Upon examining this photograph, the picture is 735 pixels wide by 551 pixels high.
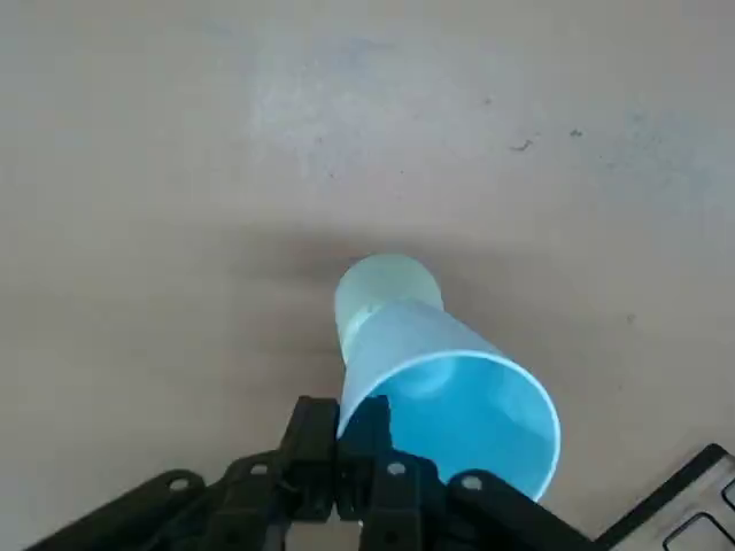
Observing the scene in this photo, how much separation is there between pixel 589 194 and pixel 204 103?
255 millimetres

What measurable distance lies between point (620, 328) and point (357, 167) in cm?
21.8

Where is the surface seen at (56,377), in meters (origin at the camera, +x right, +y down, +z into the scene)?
(-0.224, 0.069, 0.314)

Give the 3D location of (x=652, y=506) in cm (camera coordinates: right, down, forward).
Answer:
(21.8, 17.5, 34.0)

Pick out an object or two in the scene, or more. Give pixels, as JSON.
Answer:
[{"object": "light sky-blue plastic cup", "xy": [404, 335]}]

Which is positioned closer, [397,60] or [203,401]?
[397,60]

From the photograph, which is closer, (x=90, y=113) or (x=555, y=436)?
(x=555, y=436)

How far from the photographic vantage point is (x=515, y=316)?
1.021 feet

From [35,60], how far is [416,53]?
232 millimetres

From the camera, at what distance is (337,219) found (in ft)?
0.963

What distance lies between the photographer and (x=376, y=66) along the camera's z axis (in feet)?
0.895

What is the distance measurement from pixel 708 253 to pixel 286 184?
29.1cm

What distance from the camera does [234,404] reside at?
321 millimetres

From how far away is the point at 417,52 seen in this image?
0.272 metres

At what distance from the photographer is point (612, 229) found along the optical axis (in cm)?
29.9

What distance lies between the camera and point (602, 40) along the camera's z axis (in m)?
0.272

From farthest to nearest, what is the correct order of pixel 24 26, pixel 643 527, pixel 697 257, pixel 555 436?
1. pixel 643 527
2. pixel 697 257
3. pixel 24 26
4. pixel 555 436

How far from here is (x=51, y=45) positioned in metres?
0.266
